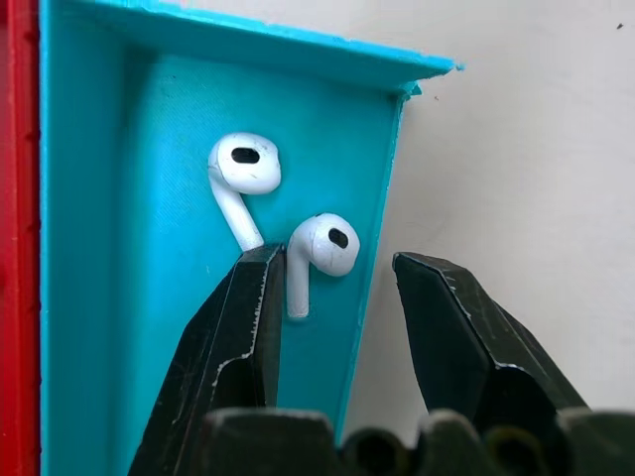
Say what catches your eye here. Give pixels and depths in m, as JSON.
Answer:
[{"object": "earbuds", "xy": [241, 178], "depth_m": 0.094}, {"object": "blue tray", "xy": [149, 198], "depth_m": 0.104}]

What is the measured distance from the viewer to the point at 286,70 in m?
0.097

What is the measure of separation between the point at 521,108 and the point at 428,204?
1.49 inches

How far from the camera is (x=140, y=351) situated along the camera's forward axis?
4.48 inches

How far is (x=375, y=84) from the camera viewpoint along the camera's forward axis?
0.313 ft

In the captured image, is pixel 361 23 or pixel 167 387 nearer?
pixel 167 387

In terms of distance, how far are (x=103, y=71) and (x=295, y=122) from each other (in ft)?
0.148

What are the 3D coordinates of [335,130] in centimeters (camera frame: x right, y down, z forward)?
(0.6, -2.8, 10.4)

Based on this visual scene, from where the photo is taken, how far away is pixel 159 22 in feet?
0.231

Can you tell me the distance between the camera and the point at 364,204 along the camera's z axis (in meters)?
0.109

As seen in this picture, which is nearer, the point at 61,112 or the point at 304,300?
the point at 61,112

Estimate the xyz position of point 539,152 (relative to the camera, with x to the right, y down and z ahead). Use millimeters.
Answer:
(66, -25, 114)

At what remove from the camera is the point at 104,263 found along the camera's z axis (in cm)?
9.8

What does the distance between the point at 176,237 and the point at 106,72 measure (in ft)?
0.141

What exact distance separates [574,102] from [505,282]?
5.6 centimetres

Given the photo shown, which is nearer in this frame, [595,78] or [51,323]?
[51,323]

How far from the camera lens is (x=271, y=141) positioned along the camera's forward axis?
10.3cm

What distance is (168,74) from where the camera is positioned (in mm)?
98
